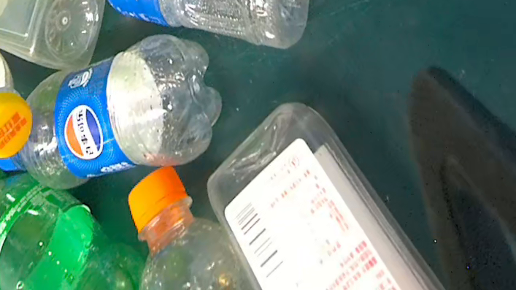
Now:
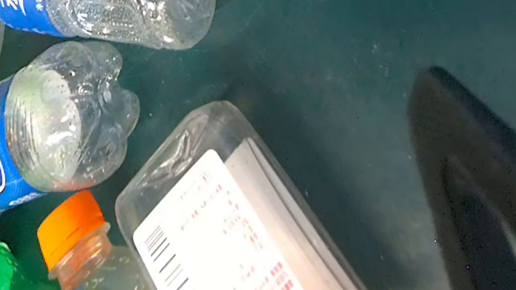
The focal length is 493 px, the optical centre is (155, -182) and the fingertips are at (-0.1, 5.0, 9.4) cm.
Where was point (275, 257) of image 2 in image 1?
[360, 237]
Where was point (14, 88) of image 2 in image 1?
[114, 68]
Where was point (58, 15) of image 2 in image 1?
[166, 4]
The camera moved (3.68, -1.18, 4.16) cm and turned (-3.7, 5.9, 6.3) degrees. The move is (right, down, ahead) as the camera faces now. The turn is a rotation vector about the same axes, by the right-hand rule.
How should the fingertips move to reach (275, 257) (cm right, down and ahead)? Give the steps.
Match in image 1: (360, 237)
Lens distortion: small
With the camera's turn undone = (360, 237) rotated by (3.7, -5.9, -6.3) degrees = (333, 151)
Parallax in y = 151 − 257 = -106 px
Pixels from centre = 151 − (-182) = 333 px
Depth = (focal length × move down − pixels from centre × move ahead) ÷ parallax = (493 × (-1.18) − 333 × 4.16) ÷ (-106) = (-581.74 − 1385.28) ÷ (-106) = -1967.02 ÷ (-106) = 18.6 cm
Right of the camera ≈ 4.5 cm
Down from the camera ≈ 15.6 cm
Offset = (right, down, depth) − fingertips = (4.5, 15.6, 18.6) − (-0.1, 5.0, 9.4) = (4.6, 10.6, 9.2) cm
Between the fingers? no
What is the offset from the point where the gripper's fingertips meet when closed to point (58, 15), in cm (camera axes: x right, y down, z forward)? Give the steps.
Match in image 1: (166, 4)
Lens distortion: small
With the camera's turn undone = (166, 4) rotated by (3.7, -5.9, -6.3) degrees = (134, -31)
Parallax in x = 134 − 58 = 76 px
Pixels from centre = 134 − 155 = -21 px
Depth = (focal length × move right − pixels from centre × move ahead) ÷ parallax = (493 × 3.68 − (-21) × 4.16) ÷ 76 = (1814.24 − (-87.36)) ÷ 76 = 1901.6 ÷ 76 = 25.0 cm
Right of the camera ≈ -5.0 cm
Down from the camera ≈ 9.4 cm
Offset = (right, down, depth) − fingertips = (-5.0, 9.4, 25.0) − (-0.1, 5.0, 9.4) = (-4.9, 4.4, 15.6) cm
Between the fingers? no
